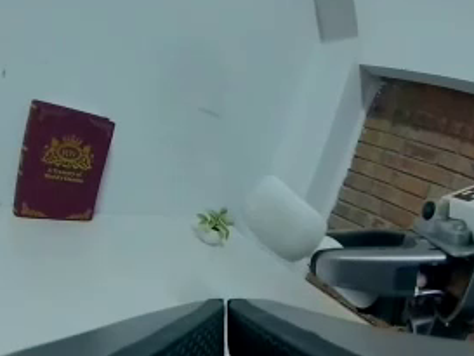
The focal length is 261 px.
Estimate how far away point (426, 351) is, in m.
0.05
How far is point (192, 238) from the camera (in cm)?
63.1
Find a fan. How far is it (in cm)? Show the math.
Pixel: (280, 214)
Endpoints: (248, 193), (315, 249)
Size in the image = √((315 - 248)² + (249 - 193)²) = 87 px
Physical size ≈ 6.6 cm
Depth = focal length × physical size / size in the image = 261 × 6.6 / 87 = 19.8 cm
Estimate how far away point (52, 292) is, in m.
0.31
